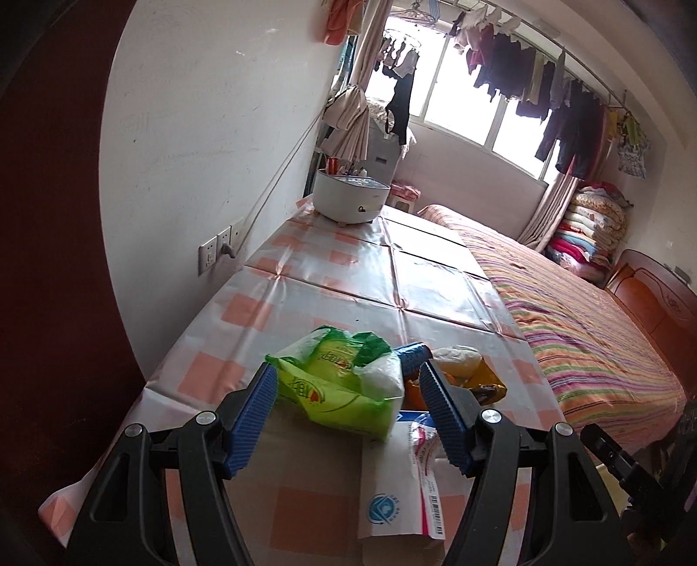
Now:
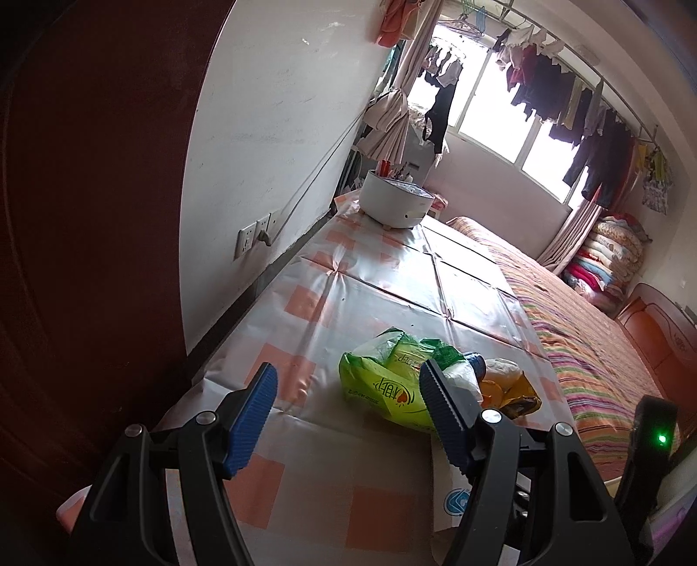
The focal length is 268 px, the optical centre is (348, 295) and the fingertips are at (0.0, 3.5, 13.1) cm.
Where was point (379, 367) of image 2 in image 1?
[291, 367]
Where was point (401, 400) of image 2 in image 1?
[313, 399]
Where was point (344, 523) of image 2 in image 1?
[268, 524]
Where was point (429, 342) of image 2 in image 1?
[362, 336]
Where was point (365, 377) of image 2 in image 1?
[282, 378]
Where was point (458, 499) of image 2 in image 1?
[381, 505]
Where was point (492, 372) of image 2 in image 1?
[446, 361]
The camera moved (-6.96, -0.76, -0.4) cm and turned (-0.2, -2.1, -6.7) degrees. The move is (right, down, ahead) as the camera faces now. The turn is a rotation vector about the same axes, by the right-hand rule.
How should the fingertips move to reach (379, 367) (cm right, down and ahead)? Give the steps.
Same point in image 1: (291, 367)
Lens distortion: small
Corrected for the turn = (291, 367) rotated by (0.2, 2.1, 6.7) degrees = (293, 359)
Disparity in x = 293 - 379 = -86 px
Pixels from centre = 293 - 348 = -55 px
Depth = (focal length * move right - pixels from centre * move ahead) / disparity = (268 * (-6.96) - (-55) * (-0.4)) / (-86) = (-1865.28 - 22) / (-86) = -1887.28 / (-86) = 21.9 cm
Right of the camera ~ 2.6 cm
Down from the camera ~ 6.1 cm
From the fingertips = (right, down, depth) - fingertips = (2.6, 6.1, 21.9) - (0.0, 3.5, 13.1) = (2.6, 2.6, 8.8) cm
Between the fingers? no
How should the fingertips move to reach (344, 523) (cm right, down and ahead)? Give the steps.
Same point in image 1: (268, 524)
Lens distortion: too large to triangulate
Depth ~ 14.2 cm
Right of the camera ~ -0.3 cm
Down from the camera ~ 16.6 cm
From the fingertips = (right, down, depth) - fingertips = (-0.3, 16.6, 14.2) - (0.0, 3.5, 13.1) = (-0.3, 13.1, 1.1) cm
Between the fingers? no
